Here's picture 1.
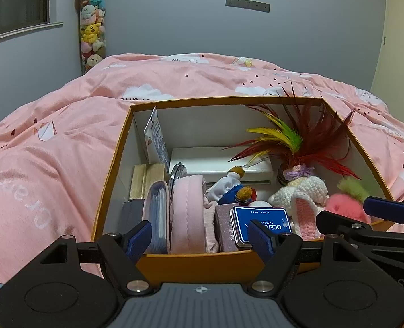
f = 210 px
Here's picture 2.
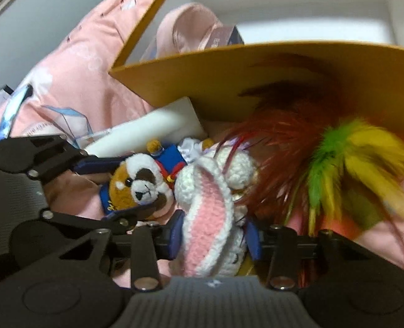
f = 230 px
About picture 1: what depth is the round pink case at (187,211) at 0.156 m
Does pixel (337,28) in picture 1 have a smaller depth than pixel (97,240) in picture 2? no
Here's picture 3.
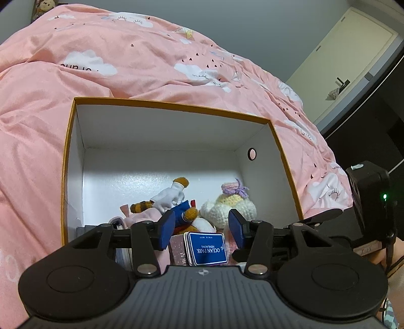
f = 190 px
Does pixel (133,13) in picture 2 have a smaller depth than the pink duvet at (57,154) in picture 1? no
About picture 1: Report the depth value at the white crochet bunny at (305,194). 0.196 m
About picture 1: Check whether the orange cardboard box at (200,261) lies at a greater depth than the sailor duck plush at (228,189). no
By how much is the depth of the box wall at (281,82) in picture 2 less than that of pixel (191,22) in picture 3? 1.389 m
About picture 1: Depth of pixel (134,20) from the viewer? 1.673 m
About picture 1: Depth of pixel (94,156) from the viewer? 0.267 m
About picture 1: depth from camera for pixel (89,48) 1.655 m
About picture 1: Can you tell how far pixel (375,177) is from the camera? 0.183 m
